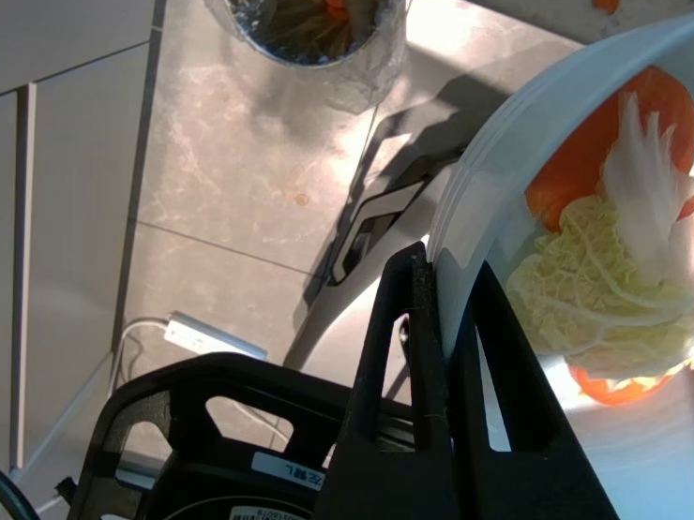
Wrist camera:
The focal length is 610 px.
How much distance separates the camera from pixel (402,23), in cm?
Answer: 73.6
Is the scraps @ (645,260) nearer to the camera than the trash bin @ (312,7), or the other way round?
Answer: scraps
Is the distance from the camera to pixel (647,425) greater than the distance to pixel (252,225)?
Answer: no
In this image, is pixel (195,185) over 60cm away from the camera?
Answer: yes
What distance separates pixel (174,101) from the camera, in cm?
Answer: 105.4
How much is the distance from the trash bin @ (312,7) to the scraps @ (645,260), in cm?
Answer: 68.0
